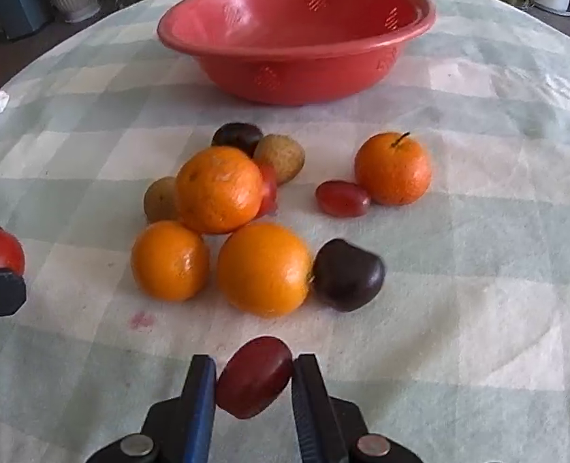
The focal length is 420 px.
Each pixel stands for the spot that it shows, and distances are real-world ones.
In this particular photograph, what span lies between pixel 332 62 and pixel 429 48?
0.505 ft

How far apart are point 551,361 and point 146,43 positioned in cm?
42.7

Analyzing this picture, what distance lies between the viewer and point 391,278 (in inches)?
7.20

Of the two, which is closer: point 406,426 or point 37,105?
point 406,426

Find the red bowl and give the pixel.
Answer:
[295, 44]

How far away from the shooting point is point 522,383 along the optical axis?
14.2 cm

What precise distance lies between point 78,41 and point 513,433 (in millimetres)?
541

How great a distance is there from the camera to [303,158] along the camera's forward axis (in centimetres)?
22.2

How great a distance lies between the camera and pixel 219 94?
0.971 ft

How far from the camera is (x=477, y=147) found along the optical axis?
0.233m

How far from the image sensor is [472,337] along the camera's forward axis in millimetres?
159

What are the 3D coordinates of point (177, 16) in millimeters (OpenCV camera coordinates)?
(-77, -164, 277)

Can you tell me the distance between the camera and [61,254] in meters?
0.211

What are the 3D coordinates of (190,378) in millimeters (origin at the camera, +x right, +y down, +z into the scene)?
(-25, 39, 104)

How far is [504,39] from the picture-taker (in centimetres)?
33.3

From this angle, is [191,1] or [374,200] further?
[191,1]

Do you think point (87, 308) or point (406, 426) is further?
point (87, 308)

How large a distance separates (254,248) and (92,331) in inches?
3.53

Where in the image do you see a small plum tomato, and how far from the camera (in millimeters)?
(253,376), 114 millimeters
